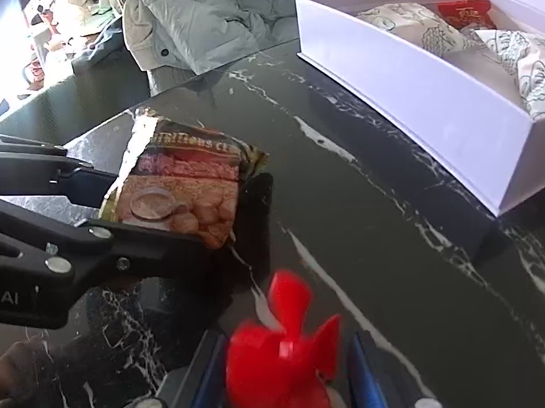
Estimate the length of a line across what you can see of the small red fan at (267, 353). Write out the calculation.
Real size ≈ 3.7 cm
Opposite edges: (228, 348), (336, 362)
Apparent size = √((336 - 228)² + (362 - 348)²) = 109 px
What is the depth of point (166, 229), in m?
0.14
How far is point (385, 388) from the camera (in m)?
0.08
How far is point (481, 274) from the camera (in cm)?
14.3
